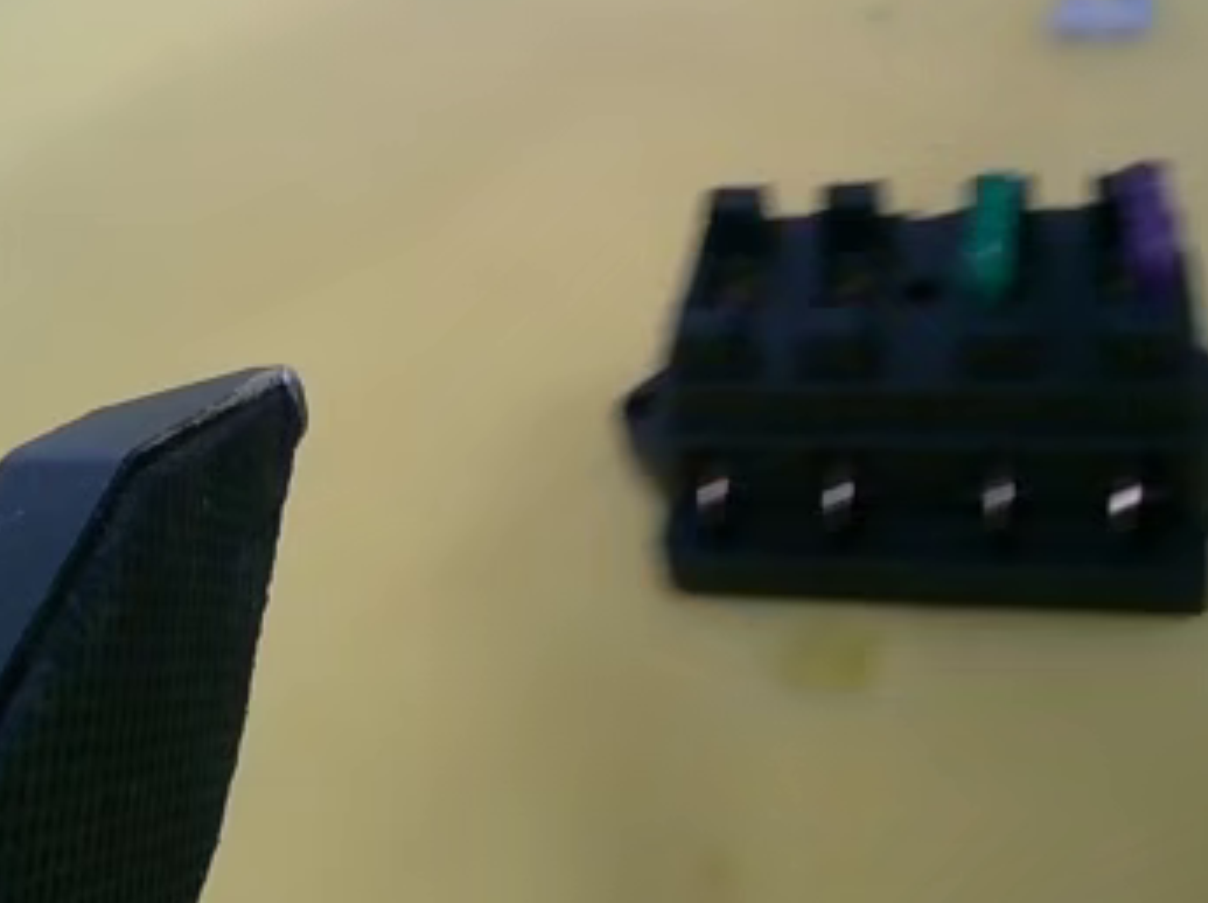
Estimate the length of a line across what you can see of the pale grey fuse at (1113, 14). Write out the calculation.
Actual span ≈ 1.9 cm
Edge pixels: (1048, 14), (1153, 14)
Span in pixels = 1153 - 1048 = 105 px
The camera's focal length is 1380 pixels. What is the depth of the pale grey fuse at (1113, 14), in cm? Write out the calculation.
Distance = focal length × actual span / span in pixels = 1380 × 1.9 / 105 = 25.0 cm
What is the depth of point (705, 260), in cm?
18.0
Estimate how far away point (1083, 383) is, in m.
0.152
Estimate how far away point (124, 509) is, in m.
0.072
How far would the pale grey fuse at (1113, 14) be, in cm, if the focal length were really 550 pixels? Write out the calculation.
Distance = focal length × actual span / span in pixels = 550 × 1.9 / 105 = 10.0 cm
